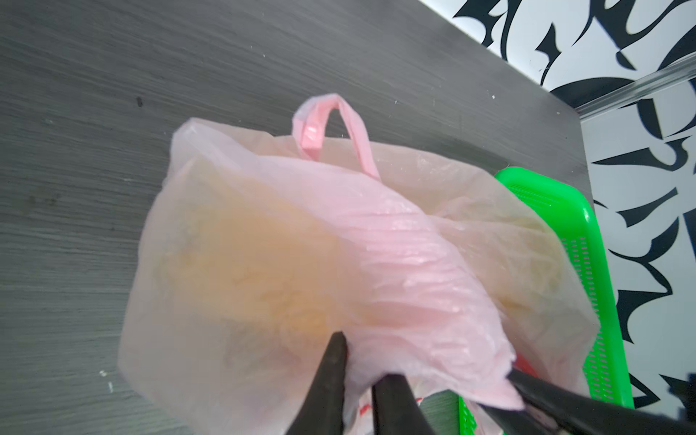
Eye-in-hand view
Distance, the surface at <479, 151> to the surface at <582, 264>? Answer: The distance is about 23.6 centimetres.
The surface at <566, 27> closer than 100 centimetres to the lens? Write 1 for yes and 0 for no. Answer: 1
Estimate the distance between the camera and the surface at <382, 377>. Answer: Depth: 7.1 centimetres.
How much farther into the scene does the surface at <632, 183> lie than the surface at <237, 78>? Answer: 36.2 centimetres.
Say the depth of the surface at <166, 92>. Answer: 23.0 centimetres or so.
Estimate depth: the surface at <582, 264>. Answer: The surface at <582, 264> sits about 39.4 centimetres away.
Depth estimate for the surface at <479, 151>, please. Answer: It's 44.3 centimetres away.
